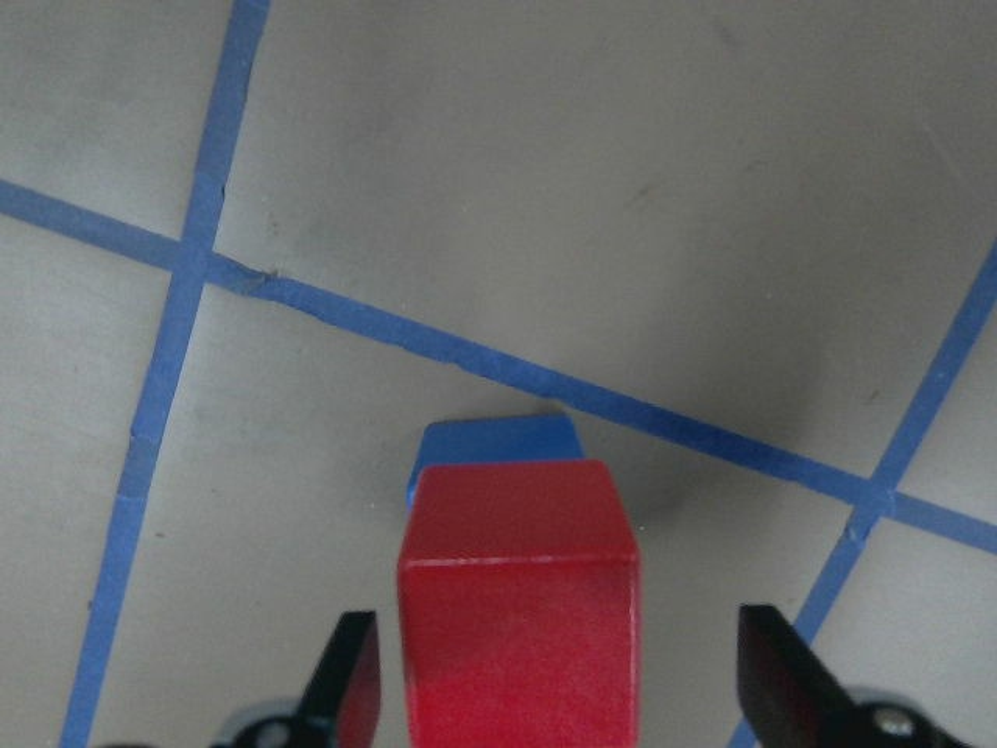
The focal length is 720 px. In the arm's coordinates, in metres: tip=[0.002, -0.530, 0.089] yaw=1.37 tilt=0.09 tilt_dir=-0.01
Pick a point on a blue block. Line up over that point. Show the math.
Blue block: at (527, 437)
Spot straight below the gripper: (554, 634)
Error right in the image ≈ -0.002 m
Error up in the image ≈ 0.027 m
Image right, in the arm's axes = (cos(yaw), sin(yaw)) = (cos(1.37), sin(1.37)) = (0.199, 0.980)
Image up, in the arm's axes = (-sin(yaw), cos(yaw)) = (-0.980, 0.199)
Move = error right × image right + error up × image up = -0.002 × (0.199, 0.980) + 0.027 × (-0.980, 0.199) = (-0.027, 0.003) m
Goal = tip + move = (0.002, -0.530) + (-0.027, 0.003) = (-0.025, -0.527) m
Distance to move = √((-0.027)² + 0.003²) = 0.027 m
Lined up before the move (within 0.02 m)? 0.027 ≥ 0.02, so no
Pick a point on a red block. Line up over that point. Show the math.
Red block: at (521, 564)
Spot straight below the gripper: (554, 634)
Error right in the image ≈ -0.008 m
Error up in the image ≈ 0.025 m
Image right, in the arm's axes = (cos(yaw), sin(yaw)) = (cos(1.37), sin(1.37)) = (0.199, 0.980)
Image up, in the arm's axes = (-sin(yaw), cos(yaw)) = (-0.980, 0.199)
Move = error right × image right + error up × image up = -0.008 × (0.199, 0.980) + 0.025 × (-0.980, 0.199) = (-0.026, -0.003) m
Goal = tip + move = (0.002, -0.530) + (-0.026, -0.003) = (-0.024, -0.533) m
Distance to move = √((-0.026)² + (-0.003)²) = 0.026 m
Lined up before the move (within 0.02 m)? 0.026 ≥ 0.02, so no
